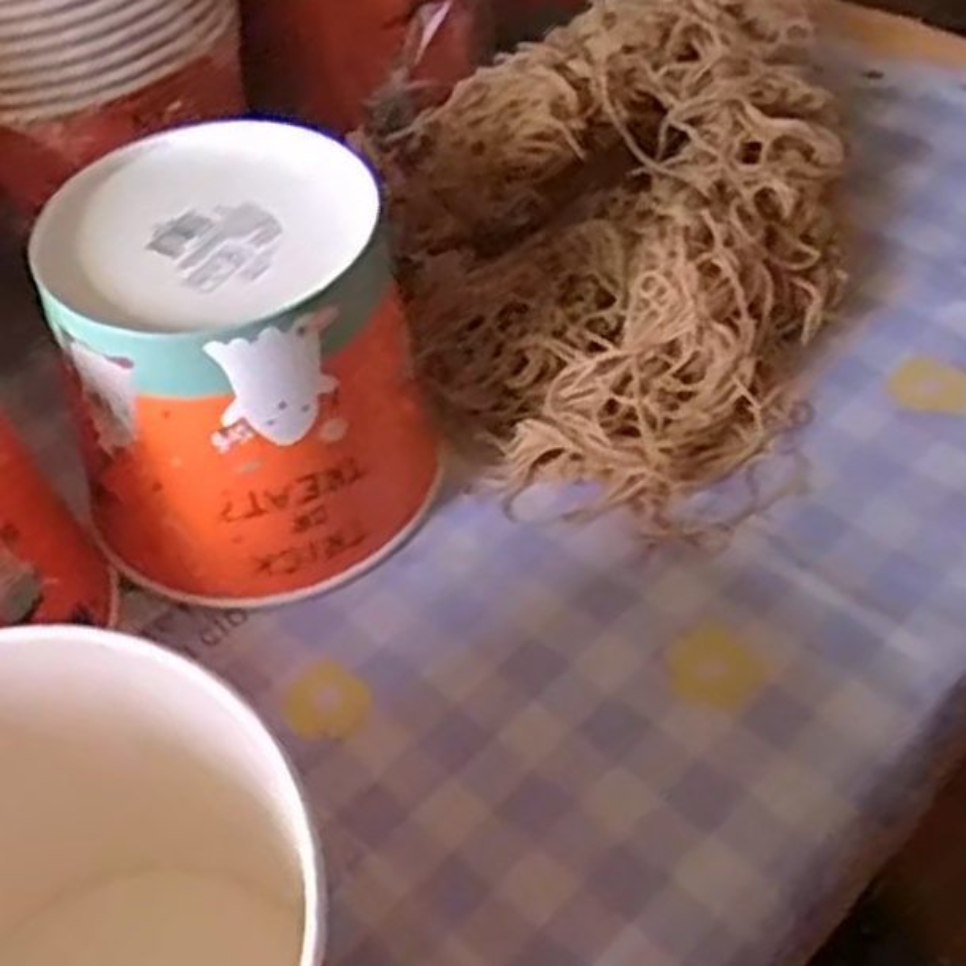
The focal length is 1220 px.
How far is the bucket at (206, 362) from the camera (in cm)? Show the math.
Edges: (179, 127), (295, 597)
Physical size ≈ 19.8 cm
Size in pixels = √((295 - 179)² + (597 - 127)²) = 484 px
Distance from the camera = focal length × physical size / size in pixels = 1220 × 19.8 / 484 = 49.9 cm
